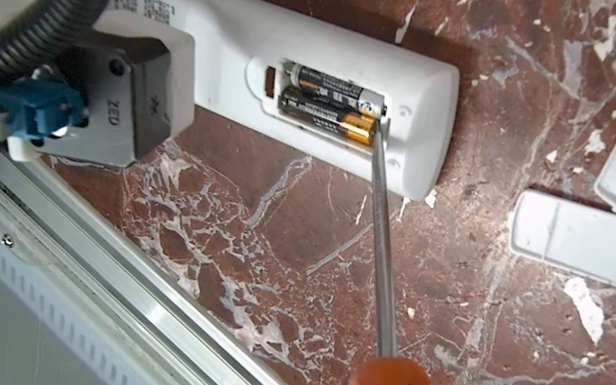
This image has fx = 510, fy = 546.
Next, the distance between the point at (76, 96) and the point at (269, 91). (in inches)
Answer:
around 3.2in
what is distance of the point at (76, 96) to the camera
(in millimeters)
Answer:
around 149mm
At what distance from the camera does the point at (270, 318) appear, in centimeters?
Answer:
around 28.9cm
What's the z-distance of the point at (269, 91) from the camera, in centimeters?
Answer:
around 21.6cm
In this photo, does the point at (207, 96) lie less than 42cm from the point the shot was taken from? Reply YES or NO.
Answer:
YES
